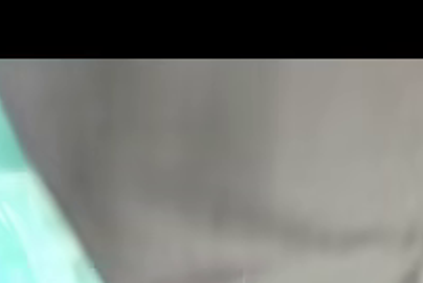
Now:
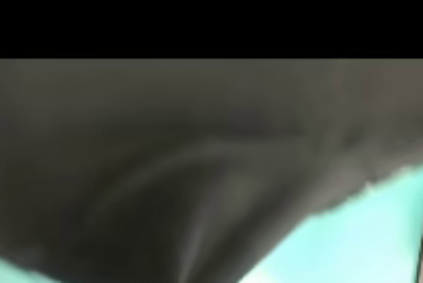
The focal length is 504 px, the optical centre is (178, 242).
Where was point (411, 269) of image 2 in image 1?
out of view
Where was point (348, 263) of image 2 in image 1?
out of view
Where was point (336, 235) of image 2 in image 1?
out of view
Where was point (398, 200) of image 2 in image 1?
out of view
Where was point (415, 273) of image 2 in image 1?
out of view
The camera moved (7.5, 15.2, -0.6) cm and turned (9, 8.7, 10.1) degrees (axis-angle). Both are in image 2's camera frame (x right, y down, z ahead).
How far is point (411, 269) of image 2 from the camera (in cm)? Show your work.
Same point in image 1: out of view, so can't triangulate
Depth ≈ 55.8 cm
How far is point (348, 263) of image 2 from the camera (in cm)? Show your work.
Same point in image 1: out of view, so can't triangulate
Depth ≈ 49.3 cm
